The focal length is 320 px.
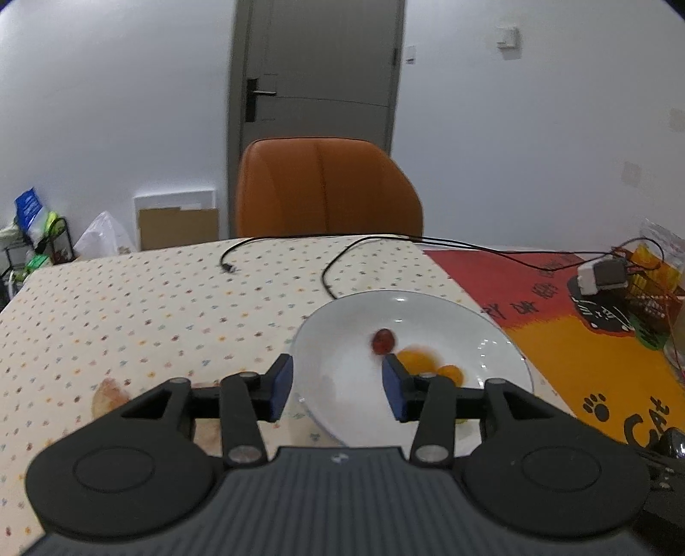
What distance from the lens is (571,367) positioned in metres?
0.30

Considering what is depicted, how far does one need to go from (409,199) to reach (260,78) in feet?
3.62

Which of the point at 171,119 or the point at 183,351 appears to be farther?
the point at 171,119

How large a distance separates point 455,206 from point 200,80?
1.31m

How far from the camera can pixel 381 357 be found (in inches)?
11.30

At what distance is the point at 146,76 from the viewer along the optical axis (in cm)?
108.1

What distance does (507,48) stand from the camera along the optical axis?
72.2cm

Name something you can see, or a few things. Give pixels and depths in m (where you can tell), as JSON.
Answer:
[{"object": "small red fruit", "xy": [383, 341], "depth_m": 0.284}, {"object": "black cable", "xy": [324, 275]}, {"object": "small orange fruit", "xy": [451, 375]}, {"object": "charger block", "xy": [599, 275], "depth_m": 0.424}, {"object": "orange chair", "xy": [326, 189], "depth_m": 0.686}, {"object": "white plate", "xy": [342, 375], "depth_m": 0.264}]

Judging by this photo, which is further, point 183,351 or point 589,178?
point 589,178

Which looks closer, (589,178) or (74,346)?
(74,346)

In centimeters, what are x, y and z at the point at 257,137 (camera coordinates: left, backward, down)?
(40.5, -142.2, -73.5)

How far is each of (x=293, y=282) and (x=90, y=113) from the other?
1.61 metres

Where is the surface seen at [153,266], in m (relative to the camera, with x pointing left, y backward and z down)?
(0.268, -0.405, -0.029)

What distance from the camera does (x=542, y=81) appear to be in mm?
648

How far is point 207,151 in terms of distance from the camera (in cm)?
138.6

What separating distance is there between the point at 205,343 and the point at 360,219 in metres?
0.52

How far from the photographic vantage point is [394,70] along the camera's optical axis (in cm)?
140.7

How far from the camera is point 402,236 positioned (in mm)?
571
